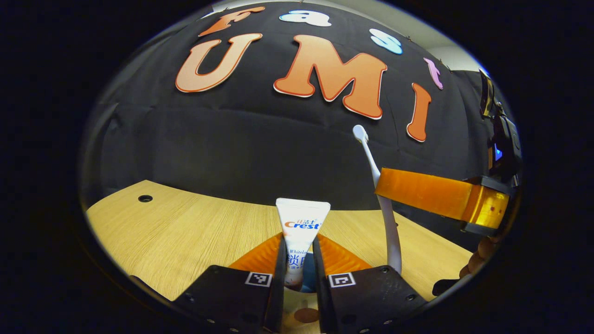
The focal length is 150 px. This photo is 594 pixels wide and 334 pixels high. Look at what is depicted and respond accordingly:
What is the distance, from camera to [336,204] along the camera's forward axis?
0.566 metres

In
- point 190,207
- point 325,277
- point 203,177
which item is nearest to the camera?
point 325,277

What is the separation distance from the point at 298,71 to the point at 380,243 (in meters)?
0.672

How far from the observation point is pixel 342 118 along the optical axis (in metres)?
0.458

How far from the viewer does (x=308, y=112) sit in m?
0.441

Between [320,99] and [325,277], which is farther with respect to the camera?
[320,99]

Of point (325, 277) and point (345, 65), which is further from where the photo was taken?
point (345, 65)

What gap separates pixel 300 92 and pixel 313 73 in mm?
97

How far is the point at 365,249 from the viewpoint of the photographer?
0.318 meters

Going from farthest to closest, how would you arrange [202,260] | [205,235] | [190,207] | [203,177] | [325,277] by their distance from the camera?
[203,177]
[190,207]
[205,235]
[202,260]
[325,277]

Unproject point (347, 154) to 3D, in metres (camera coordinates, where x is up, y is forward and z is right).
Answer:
(0.062, 0.502, 0.181)

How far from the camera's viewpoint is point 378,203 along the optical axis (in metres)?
0.602

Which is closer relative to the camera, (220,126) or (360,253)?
(360,253)

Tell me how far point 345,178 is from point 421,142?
0.459 meters

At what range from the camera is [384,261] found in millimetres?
260

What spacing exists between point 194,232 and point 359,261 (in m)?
0.361

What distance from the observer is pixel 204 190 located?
0.482 meters

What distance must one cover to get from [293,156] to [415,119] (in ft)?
1.961

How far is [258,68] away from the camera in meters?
0.373

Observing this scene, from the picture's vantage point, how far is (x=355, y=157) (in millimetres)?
509

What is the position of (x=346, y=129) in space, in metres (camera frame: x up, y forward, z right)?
(0.158, 0.472, 0.172)

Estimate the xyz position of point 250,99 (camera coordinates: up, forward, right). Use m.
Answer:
(0.251, 0.407, -0.144)

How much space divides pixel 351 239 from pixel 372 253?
0.089 metres
